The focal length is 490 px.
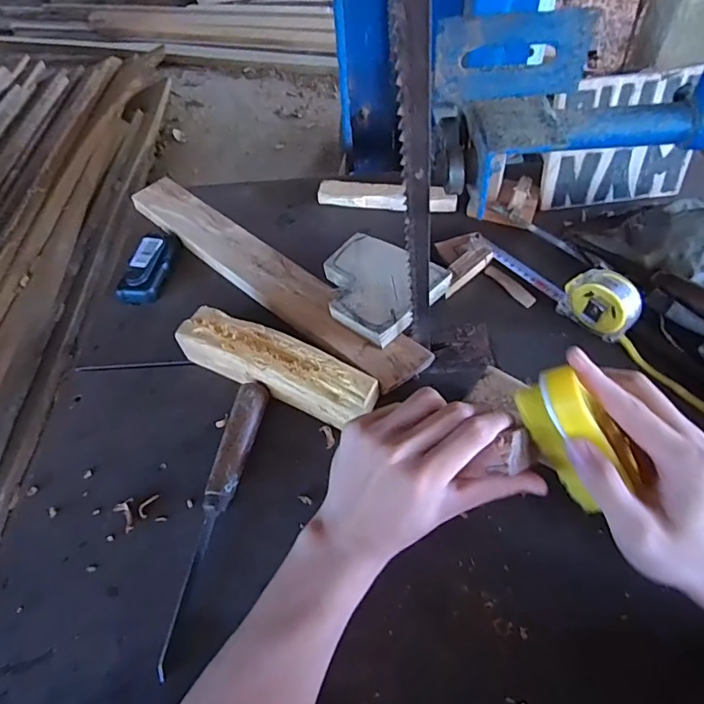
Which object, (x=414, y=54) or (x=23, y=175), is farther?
(x=23, y=175)

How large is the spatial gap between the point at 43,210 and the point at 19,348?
0.47m

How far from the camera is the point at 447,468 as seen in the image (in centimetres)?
28.6

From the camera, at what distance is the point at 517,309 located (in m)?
0.53

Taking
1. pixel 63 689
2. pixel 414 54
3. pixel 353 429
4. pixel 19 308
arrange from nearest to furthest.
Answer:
pixel 414 54 < pixel 353 429 < pixel 63 689 < pixel 19 308

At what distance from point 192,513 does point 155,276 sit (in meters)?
0.30

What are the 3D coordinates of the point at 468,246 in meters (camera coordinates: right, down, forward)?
(0.140, -0.127, 0.584)

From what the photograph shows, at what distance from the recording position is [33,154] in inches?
59.71

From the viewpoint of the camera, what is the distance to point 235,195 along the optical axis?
26.39 inches

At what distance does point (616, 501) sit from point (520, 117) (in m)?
0.24

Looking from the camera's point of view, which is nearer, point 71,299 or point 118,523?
point 118,523

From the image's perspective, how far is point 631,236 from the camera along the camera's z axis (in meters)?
0.54

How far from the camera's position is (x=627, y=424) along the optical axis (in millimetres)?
290

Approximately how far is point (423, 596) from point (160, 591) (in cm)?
20.6

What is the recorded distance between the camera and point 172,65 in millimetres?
2414

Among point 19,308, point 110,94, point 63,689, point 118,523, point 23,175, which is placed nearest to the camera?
point 63,689

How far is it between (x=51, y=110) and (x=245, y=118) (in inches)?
30.96

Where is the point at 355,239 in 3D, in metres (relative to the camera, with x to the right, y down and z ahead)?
(0.004, -0.126, 0.545)

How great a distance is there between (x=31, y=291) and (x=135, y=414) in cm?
108.3

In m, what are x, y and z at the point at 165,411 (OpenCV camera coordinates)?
(-0.187, 0.059, 0.488)

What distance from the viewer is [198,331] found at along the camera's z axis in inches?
19.18

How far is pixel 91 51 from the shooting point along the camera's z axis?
7.079ft

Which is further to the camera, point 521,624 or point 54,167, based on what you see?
point 54,167
